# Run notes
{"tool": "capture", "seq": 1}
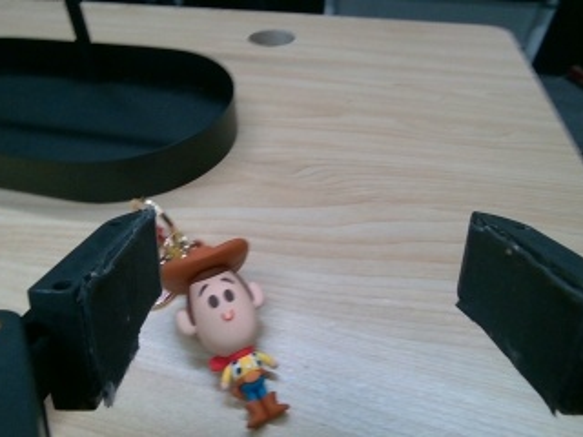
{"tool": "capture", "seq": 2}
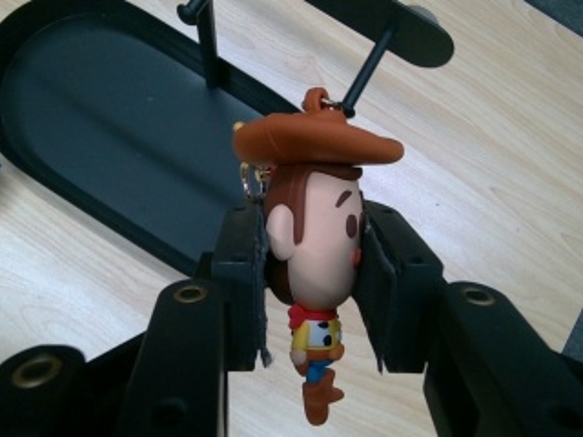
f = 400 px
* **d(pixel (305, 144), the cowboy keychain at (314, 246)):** 0.9 inches.
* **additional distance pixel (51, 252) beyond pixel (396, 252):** 8.8 inches.
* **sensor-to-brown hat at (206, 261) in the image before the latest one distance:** 6.0 inches.
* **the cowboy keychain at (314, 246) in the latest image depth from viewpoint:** 3.6 inches.
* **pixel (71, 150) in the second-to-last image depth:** 10.3 inches.
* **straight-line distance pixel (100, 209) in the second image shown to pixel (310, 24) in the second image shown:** 9.4 inches.
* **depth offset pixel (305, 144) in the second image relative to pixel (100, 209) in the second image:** -8.8 inches.
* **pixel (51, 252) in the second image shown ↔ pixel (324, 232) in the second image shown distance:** 11.5 inches.
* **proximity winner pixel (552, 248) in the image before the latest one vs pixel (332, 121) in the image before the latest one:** Pixel (552, 248) in the image before the latest one.
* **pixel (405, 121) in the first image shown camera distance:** 11.7 inches.
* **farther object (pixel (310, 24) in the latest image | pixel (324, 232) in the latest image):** Pixel (310, 24) in the latest image.
